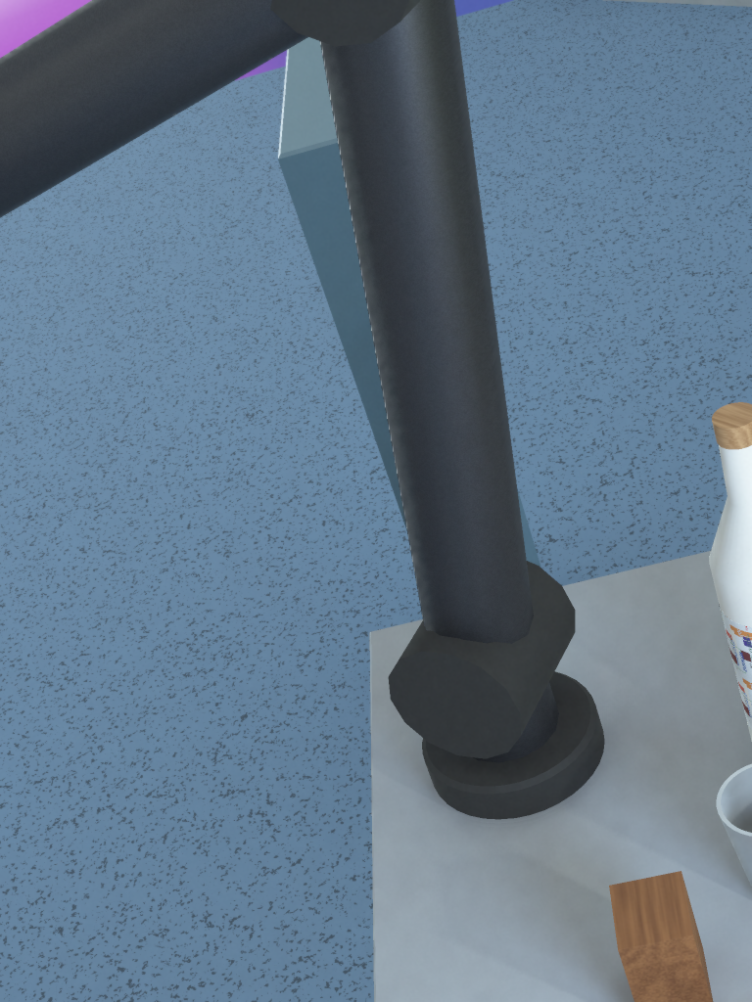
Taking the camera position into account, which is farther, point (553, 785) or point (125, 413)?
point (125, 413)

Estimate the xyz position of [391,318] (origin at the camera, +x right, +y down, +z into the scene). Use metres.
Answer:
(0.010, -0.116, 1.169)

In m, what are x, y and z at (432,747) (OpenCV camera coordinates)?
(0.044, 0.192, 1.434)

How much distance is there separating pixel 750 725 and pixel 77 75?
2.170 feet

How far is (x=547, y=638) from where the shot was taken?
136.7 cm

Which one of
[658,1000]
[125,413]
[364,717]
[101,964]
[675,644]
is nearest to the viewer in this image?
[658,1000]

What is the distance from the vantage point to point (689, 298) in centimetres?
376.0

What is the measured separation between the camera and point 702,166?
4228 millimetres

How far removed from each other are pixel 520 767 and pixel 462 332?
0.38 m

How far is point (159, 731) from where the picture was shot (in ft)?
10.18

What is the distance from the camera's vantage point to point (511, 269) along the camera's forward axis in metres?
4.09

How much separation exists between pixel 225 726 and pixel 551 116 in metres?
2.24

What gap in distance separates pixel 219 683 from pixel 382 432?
994mm

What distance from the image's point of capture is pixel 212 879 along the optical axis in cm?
277.2

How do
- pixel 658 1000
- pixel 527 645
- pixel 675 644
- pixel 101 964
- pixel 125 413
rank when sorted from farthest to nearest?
pixel 125 413 > pixel 101 964 > pixel 675 644 > pixel 527 645 > pixel 658 1000

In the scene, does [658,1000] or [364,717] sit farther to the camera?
[364,717]

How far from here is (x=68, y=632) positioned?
342.4 cm

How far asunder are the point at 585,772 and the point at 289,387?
8.569 ft

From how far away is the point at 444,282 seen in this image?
3.760 feet

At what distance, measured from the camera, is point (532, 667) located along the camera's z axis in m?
1.34

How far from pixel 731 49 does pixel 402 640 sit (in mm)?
3476

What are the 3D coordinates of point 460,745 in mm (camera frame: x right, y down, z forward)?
(63, 182, 1375)
